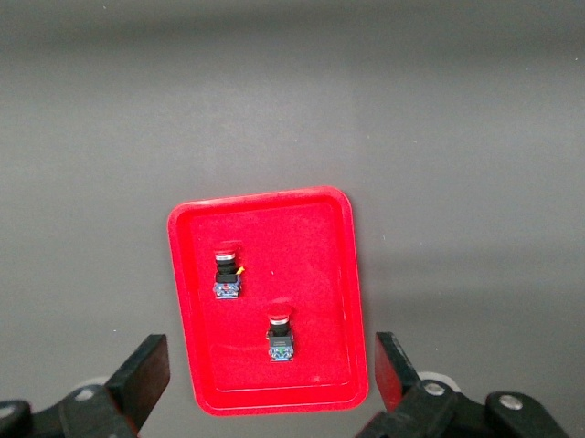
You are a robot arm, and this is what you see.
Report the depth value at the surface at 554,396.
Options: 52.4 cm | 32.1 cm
52.4 cm
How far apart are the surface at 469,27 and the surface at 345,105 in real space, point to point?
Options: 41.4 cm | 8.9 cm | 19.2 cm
19.2 cm
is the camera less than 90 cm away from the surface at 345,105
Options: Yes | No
Yes
